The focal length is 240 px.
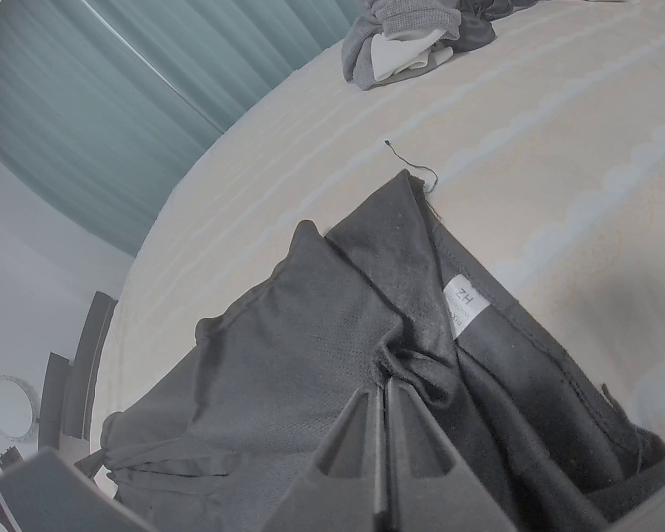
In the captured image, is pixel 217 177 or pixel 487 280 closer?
pixel 487 280

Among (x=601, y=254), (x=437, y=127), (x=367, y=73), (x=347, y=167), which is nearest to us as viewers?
(x=601, y=254)

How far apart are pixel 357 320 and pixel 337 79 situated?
18.70 inches

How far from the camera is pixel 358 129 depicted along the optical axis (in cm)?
22.9

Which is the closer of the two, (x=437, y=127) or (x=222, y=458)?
(x=222, y=458)

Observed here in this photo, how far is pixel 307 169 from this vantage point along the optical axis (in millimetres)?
251

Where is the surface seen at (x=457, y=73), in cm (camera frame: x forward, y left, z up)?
(18.0, -11.8, 19.5)

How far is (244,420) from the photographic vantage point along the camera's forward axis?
0.425ft

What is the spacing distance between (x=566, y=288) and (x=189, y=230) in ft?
1.837

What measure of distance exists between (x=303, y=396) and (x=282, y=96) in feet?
2.674

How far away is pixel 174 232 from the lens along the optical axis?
576mm

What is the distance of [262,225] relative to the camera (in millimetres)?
250

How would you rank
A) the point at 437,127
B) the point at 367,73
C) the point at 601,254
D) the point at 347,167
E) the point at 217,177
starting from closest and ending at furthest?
1. the point at 601,254
2. the point at 437,127
3. the point at 347,167
4. the point at 367,73
5. the point at 217,177

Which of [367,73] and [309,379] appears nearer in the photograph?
[309,379]

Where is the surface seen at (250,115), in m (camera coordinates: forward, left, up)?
(0.871, 0.349, 0.591)

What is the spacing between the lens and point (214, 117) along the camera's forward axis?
131.1 cm

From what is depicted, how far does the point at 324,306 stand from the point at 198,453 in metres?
0.148

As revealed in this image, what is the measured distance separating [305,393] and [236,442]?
0.063 meters

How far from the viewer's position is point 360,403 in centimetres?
7.5

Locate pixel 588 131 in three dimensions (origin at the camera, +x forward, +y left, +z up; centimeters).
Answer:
(8.0, -14.5, 8.0)

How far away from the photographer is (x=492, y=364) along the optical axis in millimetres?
77

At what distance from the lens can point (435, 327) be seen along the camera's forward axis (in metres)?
0.093

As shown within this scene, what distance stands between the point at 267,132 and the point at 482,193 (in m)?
0.484
